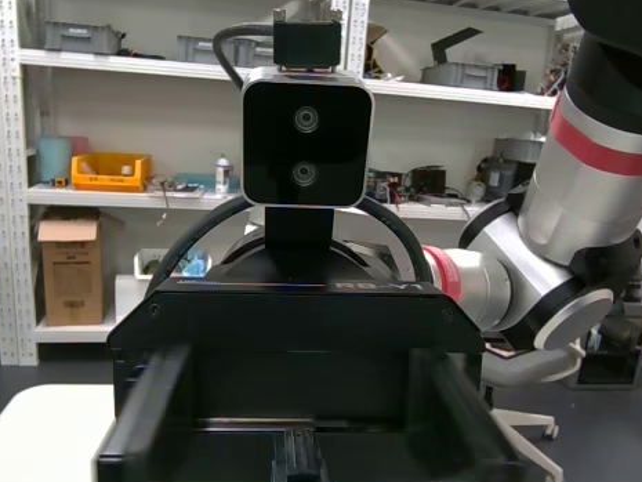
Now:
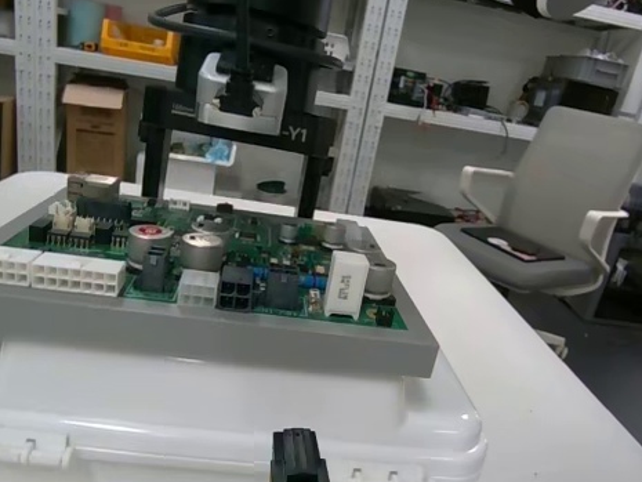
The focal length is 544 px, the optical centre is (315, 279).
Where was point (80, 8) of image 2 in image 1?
[48, 147]
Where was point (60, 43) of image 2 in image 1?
[30, 183]
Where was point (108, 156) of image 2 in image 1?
[85, 284]
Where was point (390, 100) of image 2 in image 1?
hidden
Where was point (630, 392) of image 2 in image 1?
[623, 465]
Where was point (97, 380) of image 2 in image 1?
out of view
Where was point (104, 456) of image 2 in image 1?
out of view
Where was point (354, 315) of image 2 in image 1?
out of view
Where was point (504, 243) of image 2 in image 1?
hidden
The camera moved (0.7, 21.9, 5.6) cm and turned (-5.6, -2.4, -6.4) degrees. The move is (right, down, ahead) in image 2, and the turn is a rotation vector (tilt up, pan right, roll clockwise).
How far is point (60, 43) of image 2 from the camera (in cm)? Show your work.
Same point in image 1: (30, 183)
Lens distortion: small
Corrected for the turn = (30, 183) rotated by (5.6, 2.4, 6.4) degrees = (67, 99)
Disparity in y = 99 - 43 = 56 px
Pixels from centre = 99 - 279 = -180 px
Depth = (focal length * move down - pixels from centre * move ahead) / disparity = (544 * 21.9 - (-180) * 5.6) / 56 = (11913.6 - (-1008)) / 56 = 12921.6 / 56 = 230.7 cm
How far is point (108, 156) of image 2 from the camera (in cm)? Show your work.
Same point in image 1: (85, 284)
Lens distortion: small
Corrected for the turn = (85, 284) rotated by (5.6, 2.4, 6.4) degrees = (114, 207)
Disparity in y = 207 - 156 = 51 px
Pixels from centre = 207 - 279 = -72 px
Depth = (focal length * move down - pixels from centre * move ahead) / disparity = (544 * 21.9 - (-72) * 5.6) / 51 = (11913.6 - (-403.2)) / 51 = 12316.8 / 51 = 241.5 cm
